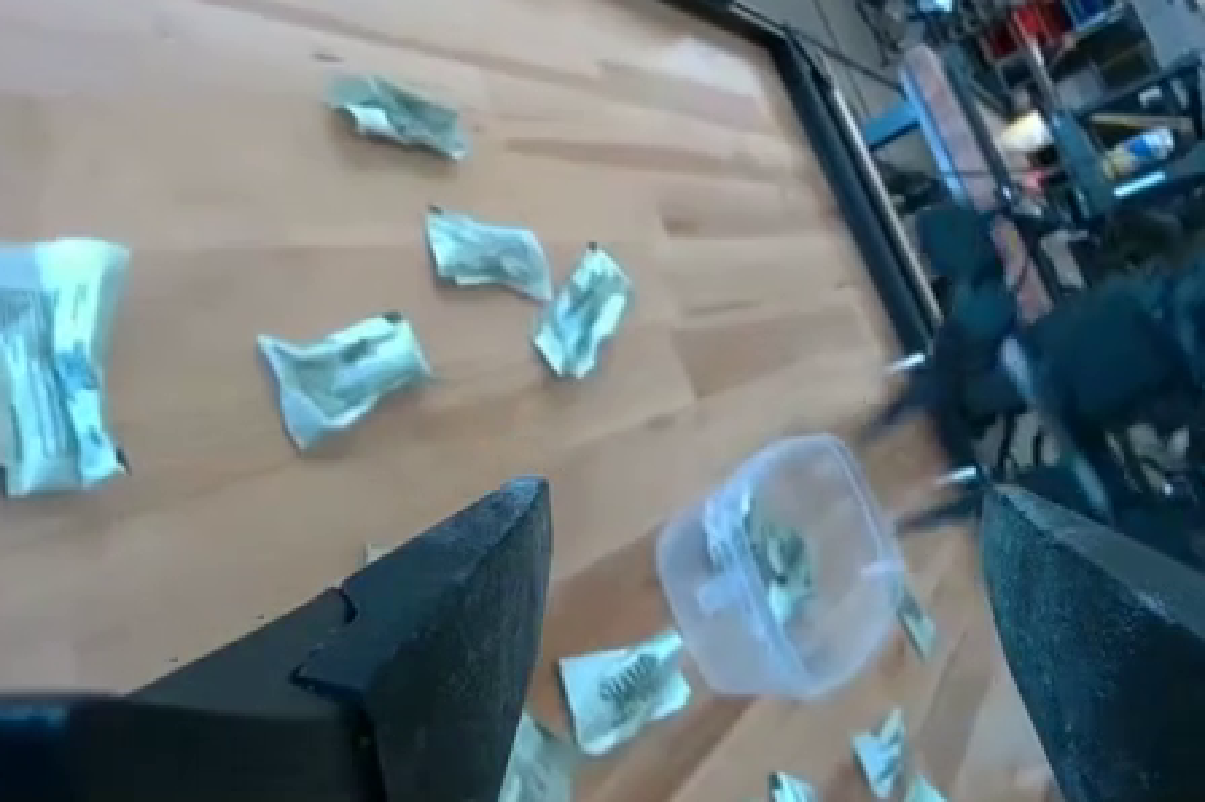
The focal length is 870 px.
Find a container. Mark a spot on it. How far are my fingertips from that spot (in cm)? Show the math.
Where the fingertips would meet: at (781, 531), depth ≈ 11.0 cm
Container: at (810, 625), depth ≈ 41.4 cm
Forward = object depth - fingertip depth = 41.4 - 11.0 = 30.4 cm
Right of the fingertips ≈ 4.3 cm
Down from the fingertips ≈ 9.8 cm
Total distance = √(forward² + right² + down²) = √(30.4² + 4.3² + 9.8²) = 32.2 cm
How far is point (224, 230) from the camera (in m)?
0.255
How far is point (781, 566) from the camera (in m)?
0.412
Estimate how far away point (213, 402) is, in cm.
23.2
